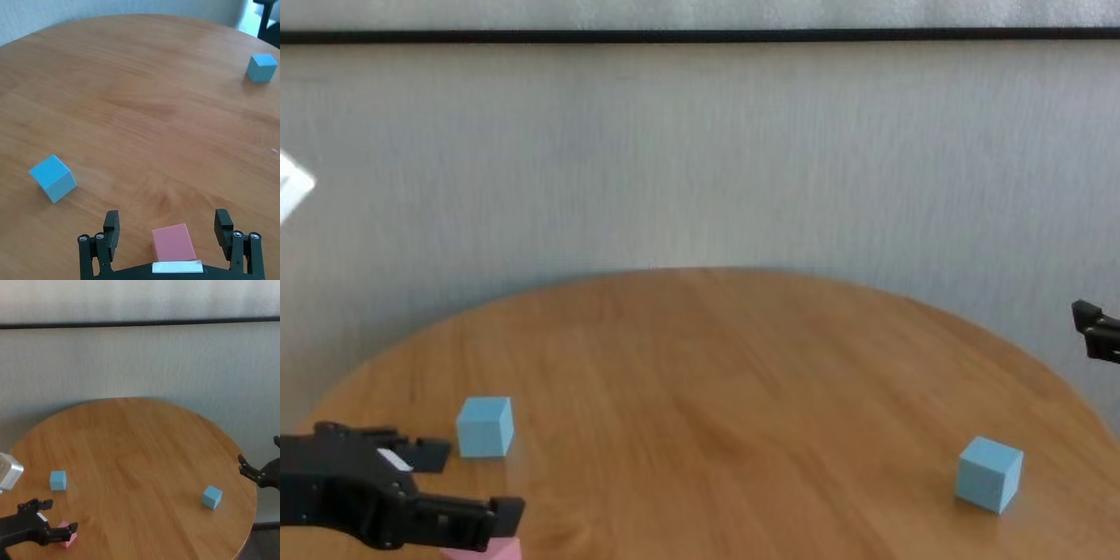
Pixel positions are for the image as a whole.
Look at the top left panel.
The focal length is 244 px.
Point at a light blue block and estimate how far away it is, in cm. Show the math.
Location: (53, 177)
Endpoints: (41, 161), (67, 193)
Span in the image = sqrt((67 - 41)**2 + (193 - 161)**2) = 41 px
Real span ~ 4.2 cm
Distance from the camera = focal length * real span / span in the image = 244 * 4.2 / 41 = 25.0 cm
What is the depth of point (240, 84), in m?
0.378
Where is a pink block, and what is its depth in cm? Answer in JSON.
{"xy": [172, 244], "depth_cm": 19.8}
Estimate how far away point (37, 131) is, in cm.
31.5
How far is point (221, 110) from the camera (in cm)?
34.1
